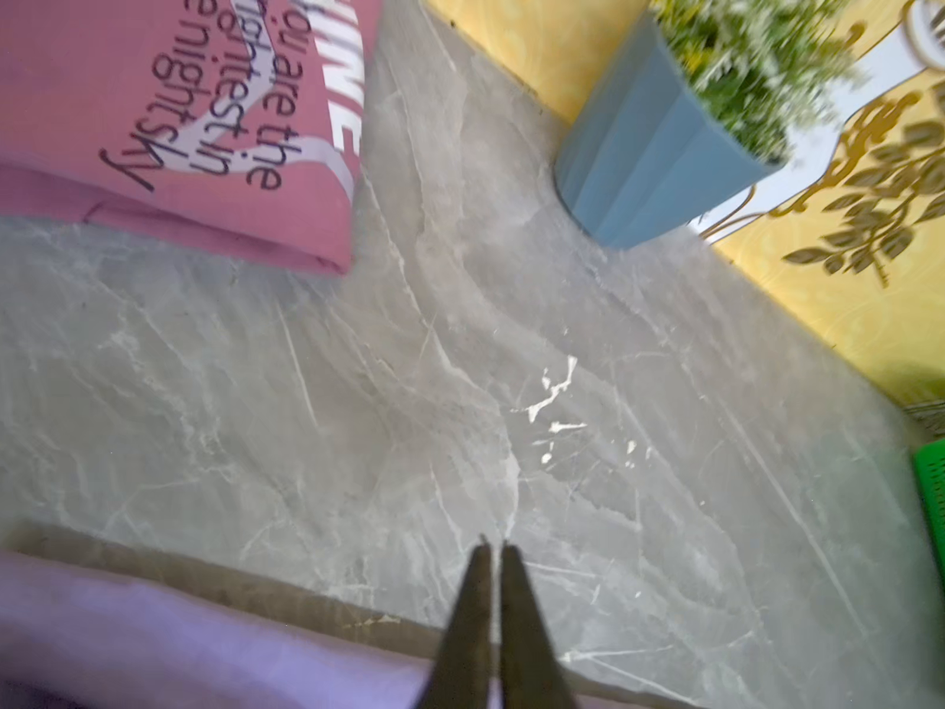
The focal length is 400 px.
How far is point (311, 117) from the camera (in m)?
0.202
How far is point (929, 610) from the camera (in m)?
0.402
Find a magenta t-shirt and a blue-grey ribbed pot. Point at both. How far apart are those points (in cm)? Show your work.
Magenta t-shirt: pixel (172, 119), depth ≈ 17.0 cm
Blue-grey ribbed pot: pixel (648, 161), depth ≈ 25.9 cm
Offset across the image ≈ 24.2 cm
Depth offset = 25.9 - 17.0 = 8.9 cm
Straight-line distance = sqrt(offset across the image^2 + depth offset^2) = sqrt(24.2^2 + 8.9^2) = 25.8 cm
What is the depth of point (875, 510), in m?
0.419
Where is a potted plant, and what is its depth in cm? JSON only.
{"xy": [719, 75], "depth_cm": 23.0}
